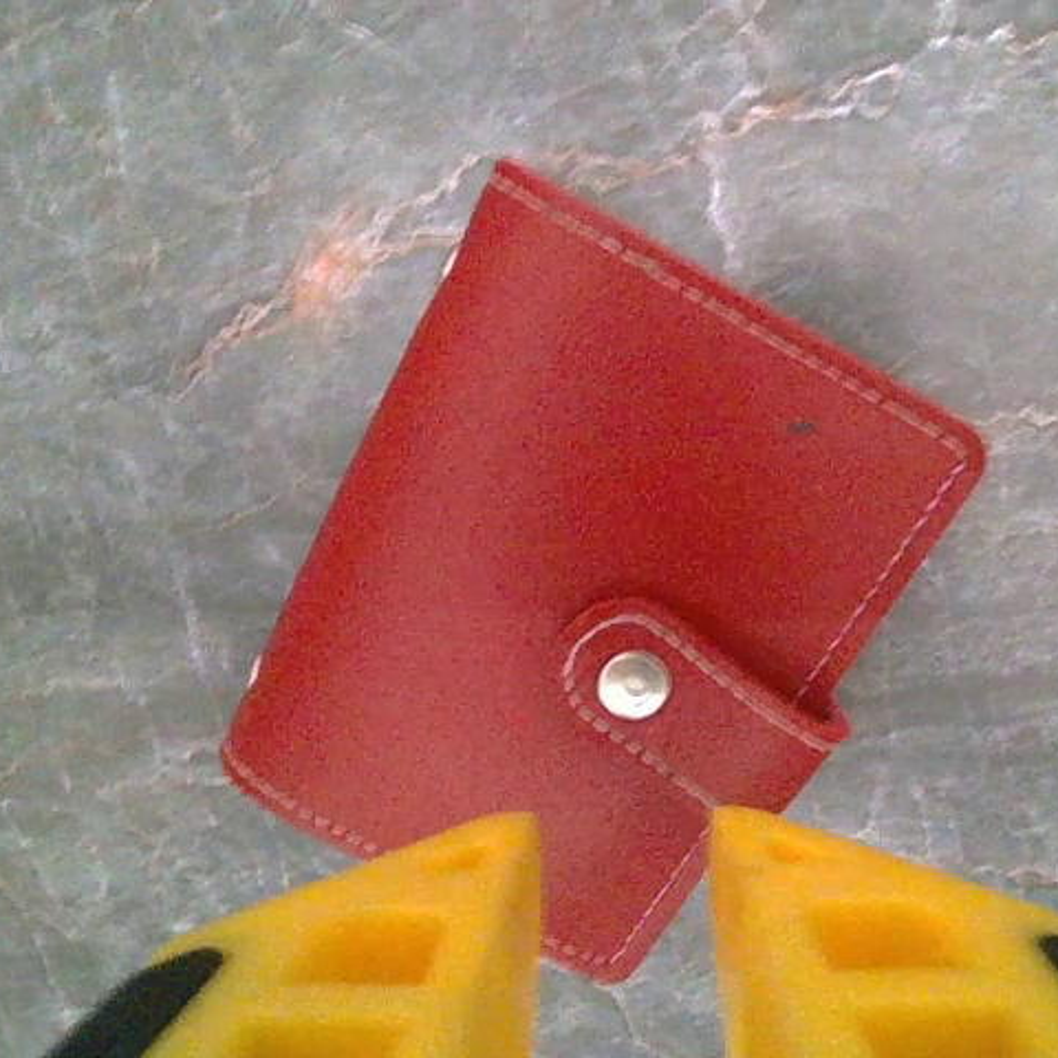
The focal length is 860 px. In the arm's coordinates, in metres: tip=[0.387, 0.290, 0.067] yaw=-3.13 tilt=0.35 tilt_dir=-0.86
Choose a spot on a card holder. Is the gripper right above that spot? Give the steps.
Card holder: at (589, 596)
Spot straight below the gripper: (668, 739)
Offset right in the image: about -0.012 m
Offset up in the image: about 0.020 m
Image right, in the arm's axes = (cos(yaw), sin(yaw)) = (cos(-3.13), sin(-3.13)) = (-1.000, -0.012)
Image up, in the arm's axes = (-sin(yaw), cos(yaw)) = (0.012, -1.000)
Move = offset right * image right + offset up * image up = -0.012 * (-1.000, -0.012) + 0.020 * (0.012, -1.000) = (0.012, -0.020) m
New position = tip + move = (0.387, 0.290) + (0.012, -0.020) = (0.399, 0.270) m
Length of the move = sqrt(0.012^2 + (-0.020)^2) = 0.023 m
Lined up (within 0.02 m)? 0.023 >= 0.02, so no
